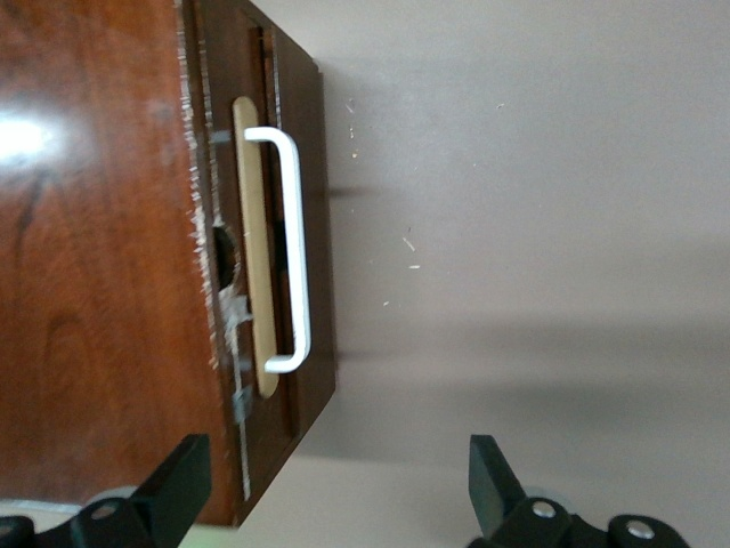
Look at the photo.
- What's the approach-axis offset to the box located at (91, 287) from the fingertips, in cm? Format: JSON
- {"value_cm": 11.0}
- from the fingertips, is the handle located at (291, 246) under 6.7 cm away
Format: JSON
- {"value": false}
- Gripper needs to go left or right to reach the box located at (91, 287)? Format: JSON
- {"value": "left"}
